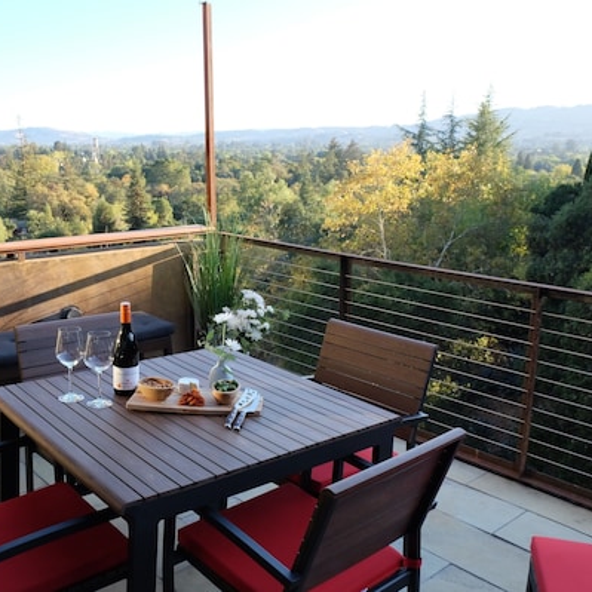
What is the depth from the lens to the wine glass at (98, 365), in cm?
211.5
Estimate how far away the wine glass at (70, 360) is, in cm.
216.0
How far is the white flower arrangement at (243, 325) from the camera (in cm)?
230.1
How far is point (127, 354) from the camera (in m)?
2.158
